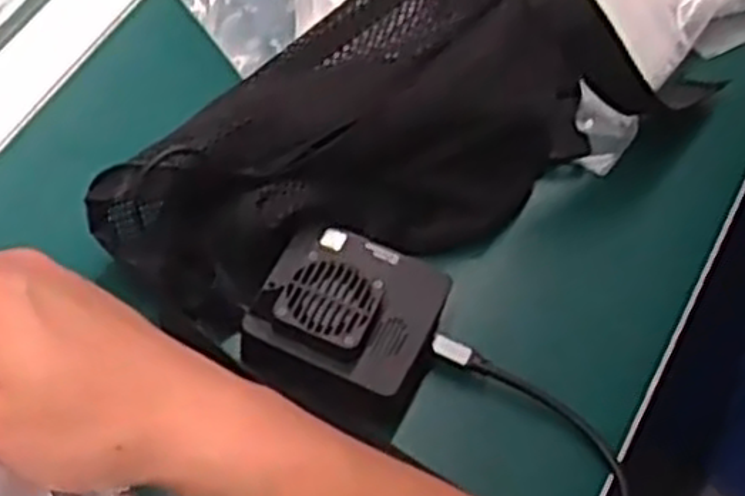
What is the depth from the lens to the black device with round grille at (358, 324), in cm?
44.2
